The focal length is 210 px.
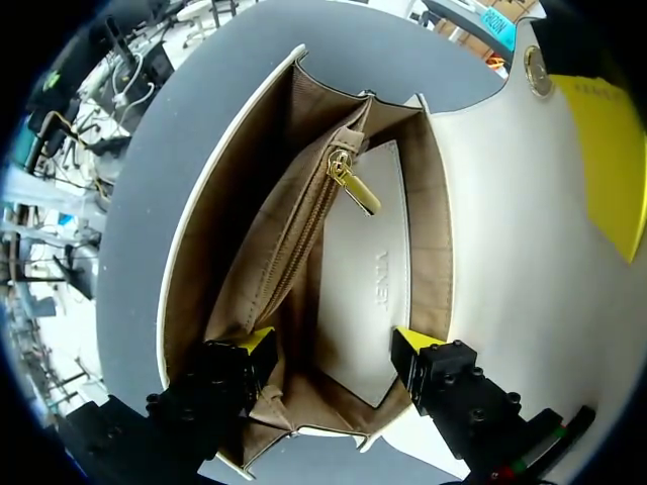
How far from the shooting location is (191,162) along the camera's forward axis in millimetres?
165

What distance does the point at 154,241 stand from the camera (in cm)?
15.4

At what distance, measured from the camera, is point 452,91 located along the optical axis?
225 millimetres

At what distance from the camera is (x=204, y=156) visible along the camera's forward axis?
167 millimetres

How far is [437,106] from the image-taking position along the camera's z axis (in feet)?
0.70

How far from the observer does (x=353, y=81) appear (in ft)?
0.65

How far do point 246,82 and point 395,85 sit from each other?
186 mm

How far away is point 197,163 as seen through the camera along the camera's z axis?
0.17m

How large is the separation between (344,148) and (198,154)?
7.17 inches

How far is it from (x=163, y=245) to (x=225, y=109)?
0.16 metres

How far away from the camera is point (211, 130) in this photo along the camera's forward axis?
169mm

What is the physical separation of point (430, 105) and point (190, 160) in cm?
29.2

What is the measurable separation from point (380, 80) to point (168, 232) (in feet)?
0.98

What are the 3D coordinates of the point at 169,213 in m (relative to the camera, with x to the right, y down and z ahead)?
(-0.159, -0.036, 0.158)

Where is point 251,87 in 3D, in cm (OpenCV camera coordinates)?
(-9.6, -18.8, 17.9)

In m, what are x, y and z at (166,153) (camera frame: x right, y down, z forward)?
(-0.182, -0.106, 0.159)

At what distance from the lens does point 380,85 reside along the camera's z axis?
203 millimetres
